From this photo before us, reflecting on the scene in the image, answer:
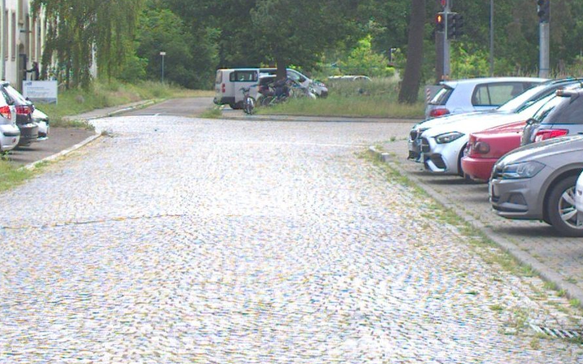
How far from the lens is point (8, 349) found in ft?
41.1

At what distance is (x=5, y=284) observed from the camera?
53.8 feet

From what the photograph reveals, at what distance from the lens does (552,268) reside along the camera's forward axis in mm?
18638

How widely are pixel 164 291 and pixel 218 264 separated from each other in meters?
2.20

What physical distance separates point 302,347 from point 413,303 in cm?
248

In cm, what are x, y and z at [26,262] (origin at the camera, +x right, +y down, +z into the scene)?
(-215, 65, 1821)

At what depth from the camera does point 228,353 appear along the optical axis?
12472 mm

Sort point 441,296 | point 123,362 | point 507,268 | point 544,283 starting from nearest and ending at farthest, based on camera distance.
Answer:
1. point 123,362
2. point 441,296
3. point 544,283
4. point 507,268

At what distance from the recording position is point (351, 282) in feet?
54.3

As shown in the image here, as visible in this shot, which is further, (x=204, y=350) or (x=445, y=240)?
(x=445, y=240)

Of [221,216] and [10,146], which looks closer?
[221,216]

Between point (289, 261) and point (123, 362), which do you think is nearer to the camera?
point (123, 362)

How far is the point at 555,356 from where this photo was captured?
13.1 metres

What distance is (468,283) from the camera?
55.8 feet

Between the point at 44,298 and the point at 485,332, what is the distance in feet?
10.2

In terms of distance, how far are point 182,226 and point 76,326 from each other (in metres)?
8.18

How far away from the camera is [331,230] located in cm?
2195

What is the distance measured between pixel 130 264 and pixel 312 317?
148 inches

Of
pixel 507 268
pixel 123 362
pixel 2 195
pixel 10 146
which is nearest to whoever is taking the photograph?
pixel 123 362

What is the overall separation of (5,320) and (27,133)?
22.8m

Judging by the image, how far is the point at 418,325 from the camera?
14150 mm

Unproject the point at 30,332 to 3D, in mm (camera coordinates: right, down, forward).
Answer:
(-1543, 887, 13274)

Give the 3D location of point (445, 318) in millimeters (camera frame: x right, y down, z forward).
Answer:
(999, 877, 14593)
